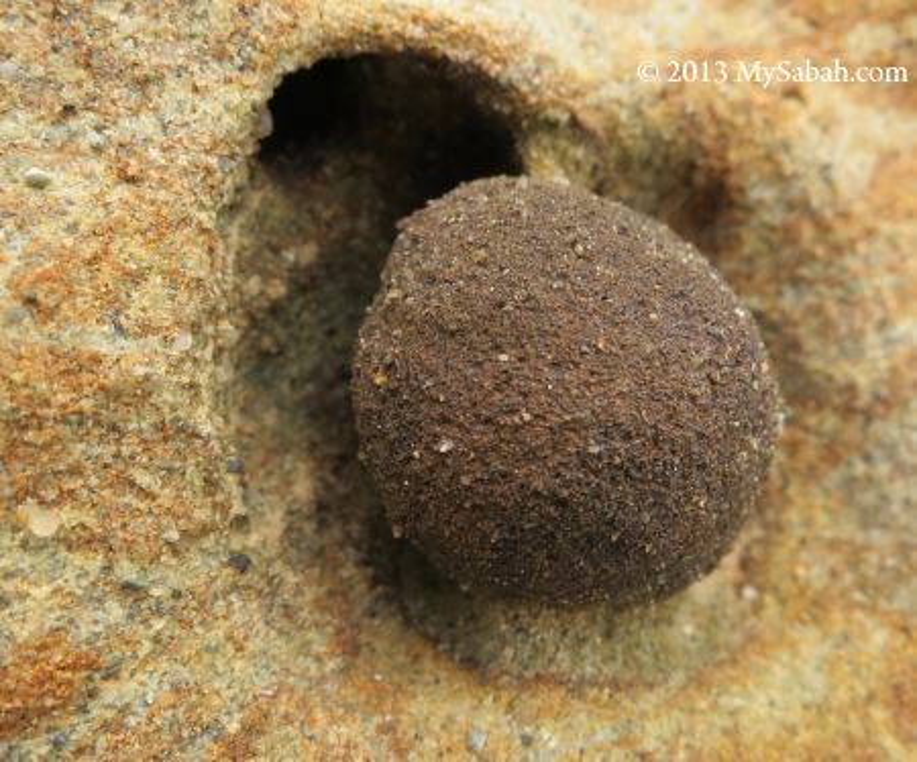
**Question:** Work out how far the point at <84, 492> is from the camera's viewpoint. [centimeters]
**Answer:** I'd estimate 11.4 cm.

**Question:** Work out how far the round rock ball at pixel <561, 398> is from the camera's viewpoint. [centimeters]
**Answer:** I'd estimate 11.2 cm.

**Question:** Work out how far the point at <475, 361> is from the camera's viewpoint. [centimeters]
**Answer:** I'd estimate 11.5 cm.

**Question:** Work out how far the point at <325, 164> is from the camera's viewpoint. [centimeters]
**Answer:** I'd estimate 13.8 cm.

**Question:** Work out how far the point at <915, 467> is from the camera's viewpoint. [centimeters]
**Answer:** I'd estimate 14.1 cm.

